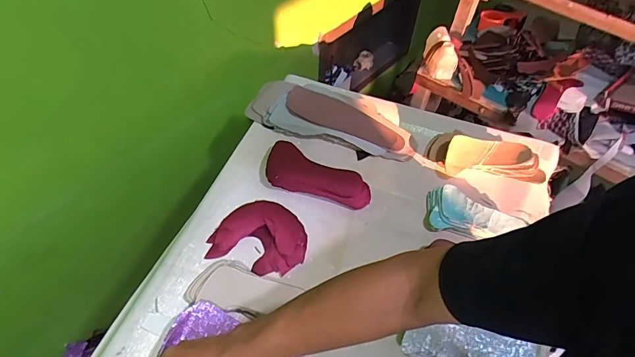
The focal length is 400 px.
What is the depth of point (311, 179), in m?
0.733
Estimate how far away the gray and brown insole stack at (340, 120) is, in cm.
84.4
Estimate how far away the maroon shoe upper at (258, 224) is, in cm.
68.2
